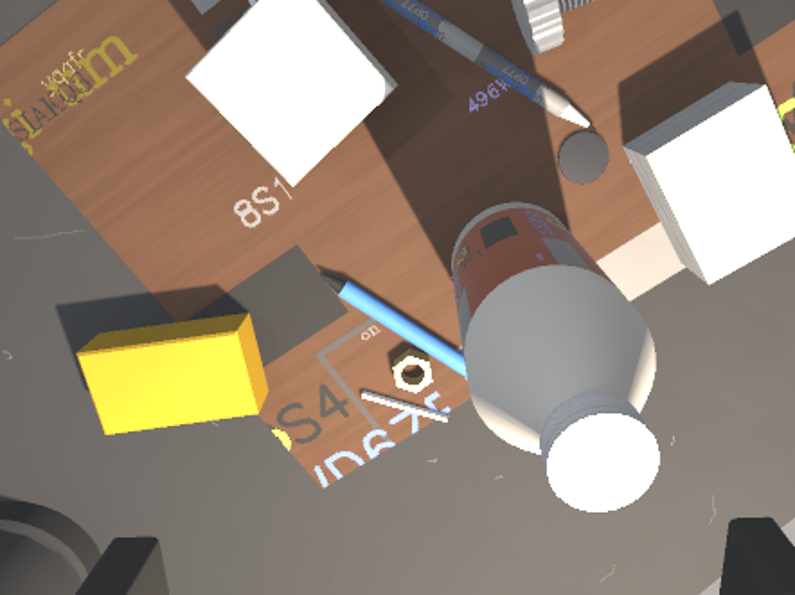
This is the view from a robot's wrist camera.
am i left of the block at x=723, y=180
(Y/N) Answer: Y.
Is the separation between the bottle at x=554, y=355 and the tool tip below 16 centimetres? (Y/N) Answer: Y.
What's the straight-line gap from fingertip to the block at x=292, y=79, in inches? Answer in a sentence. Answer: Measured at the fingertips, my distance to the block at x=292, y=79 is 8.4 inches.
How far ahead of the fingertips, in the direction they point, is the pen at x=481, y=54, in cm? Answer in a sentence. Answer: The approach-axis offset between the TCP and the pen at x=481, y=54 is 23.2 centimetres.
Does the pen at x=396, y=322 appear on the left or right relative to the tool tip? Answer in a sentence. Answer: Aligning the TCP with the pen at x=396, y=322 requires a shift to the left.
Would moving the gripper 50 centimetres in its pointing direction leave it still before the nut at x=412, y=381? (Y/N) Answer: N.
